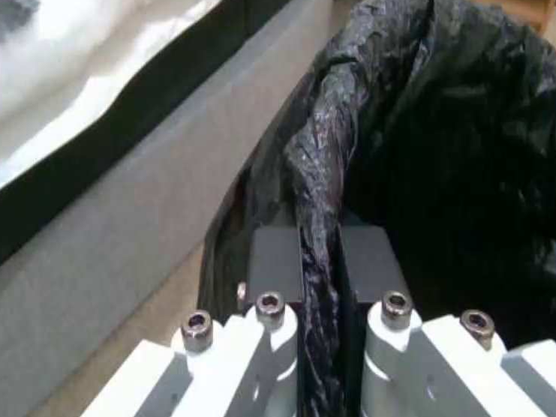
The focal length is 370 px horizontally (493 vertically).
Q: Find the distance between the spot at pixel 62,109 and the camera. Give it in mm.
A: 279 mm
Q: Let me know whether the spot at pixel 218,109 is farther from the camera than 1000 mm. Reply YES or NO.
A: NO
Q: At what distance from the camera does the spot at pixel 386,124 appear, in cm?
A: 16.4 cm
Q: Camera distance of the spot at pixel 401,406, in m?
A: 0.093 m
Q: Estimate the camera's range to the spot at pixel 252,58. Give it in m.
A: 0.582 m
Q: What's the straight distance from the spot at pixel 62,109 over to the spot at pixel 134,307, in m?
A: 0.287 m
